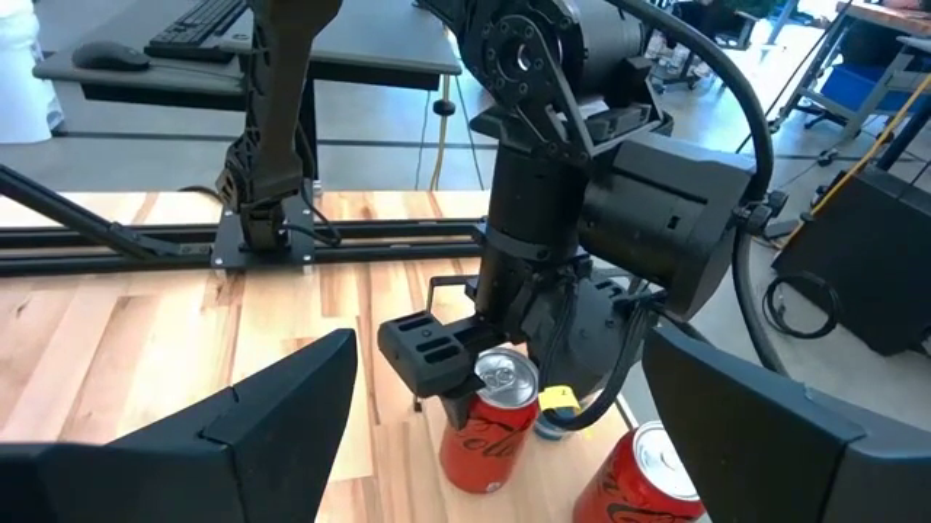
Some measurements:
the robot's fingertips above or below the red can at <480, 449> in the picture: above
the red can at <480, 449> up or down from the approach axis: down
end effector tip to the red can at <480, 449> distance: 26.9 centimetres
